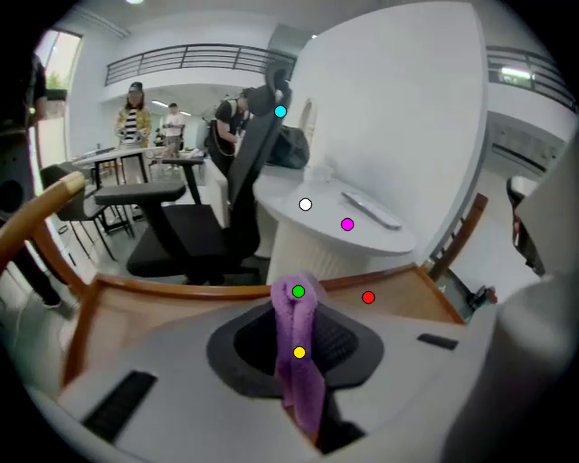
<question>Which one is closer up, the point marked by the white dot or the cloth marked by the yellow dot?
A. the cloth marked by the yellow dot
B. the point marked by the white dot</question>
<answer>A.</answer>
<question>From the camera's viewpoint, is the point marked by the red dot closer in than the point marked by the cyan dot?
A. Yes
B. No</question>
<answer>A.</answer>
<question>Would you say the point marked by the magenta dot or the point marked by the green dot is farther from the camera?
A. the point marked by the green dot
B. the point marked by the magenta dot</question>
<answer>B.</answer>
